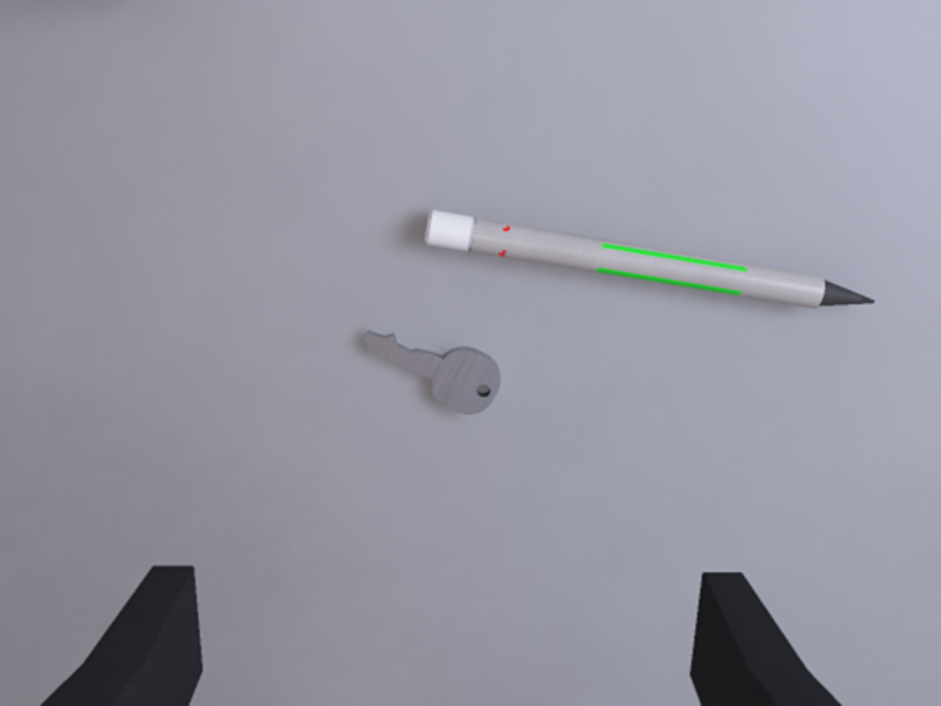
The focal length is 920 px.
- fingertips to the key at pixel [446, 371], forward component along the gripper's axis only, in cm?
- 11.5 centimetres.
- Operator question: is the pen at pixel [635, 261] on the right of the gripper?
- Yes.
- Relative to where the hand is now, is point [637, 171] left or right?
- Right.
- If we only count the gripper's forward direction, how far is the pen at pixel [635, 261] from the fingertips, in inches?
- 4.3 inches.
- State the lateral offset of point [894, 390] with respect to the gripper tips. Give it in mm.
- Right 130 millimetres.
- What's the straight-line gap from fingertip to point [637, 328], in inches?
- 5.1 inches.
